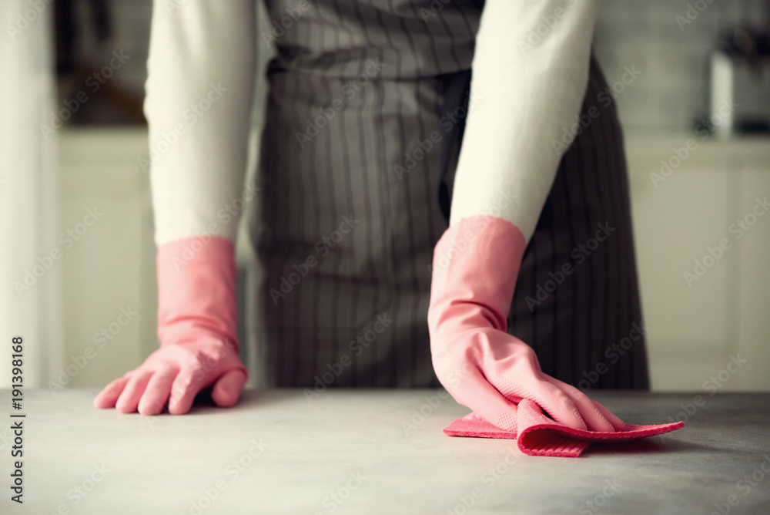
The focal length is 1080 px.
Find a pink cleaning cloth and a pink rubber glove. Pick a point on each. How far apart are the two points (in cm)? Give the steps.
Pink cleaning cloth: at (550, 433), depth ~ 100.2 cm
Pink rubber glove: at (483, 333), depth ~ 109.6 cm
Gap in the image plane ~ 10.1 cm
Depth gap = 109.6 - 100.2 = 9.4 cm
Distance = sqrt(gap in the image plane**2 + depth gap**2) = sqrt(10.1**2 + 9.4**2) = 13.8 cm
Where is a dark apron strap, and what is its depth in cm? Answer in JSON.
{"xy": [455, 134], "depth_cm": 135.1}
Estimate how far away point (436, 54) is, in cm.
137.9
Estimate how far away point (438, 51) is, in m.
1.379
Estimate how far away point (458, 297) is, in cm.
114.7
